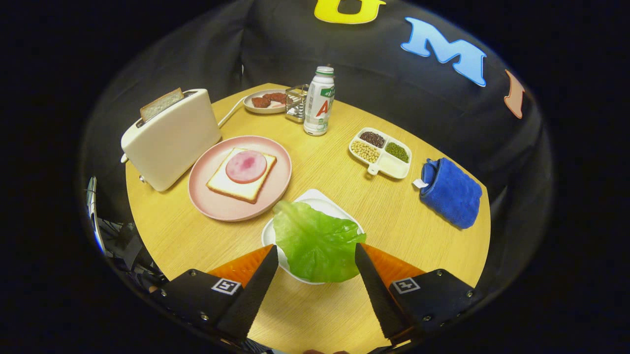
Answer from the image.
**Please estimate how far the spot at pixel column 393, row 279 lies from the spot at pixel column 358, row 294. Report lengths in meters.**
Approximately 0.191m.

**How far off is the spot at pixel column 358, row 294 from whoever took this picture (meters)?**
0.200m or so.

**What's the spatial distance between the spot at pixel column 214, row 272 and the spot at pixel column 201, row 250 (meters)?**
About 0.207m.

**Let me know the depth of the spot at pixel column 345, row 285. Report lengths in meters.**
Roughly 0.211m.

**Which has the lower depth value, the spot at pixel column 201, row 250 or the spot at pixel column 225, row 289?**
The nearer one is the spot at pixel column 225, row 289.

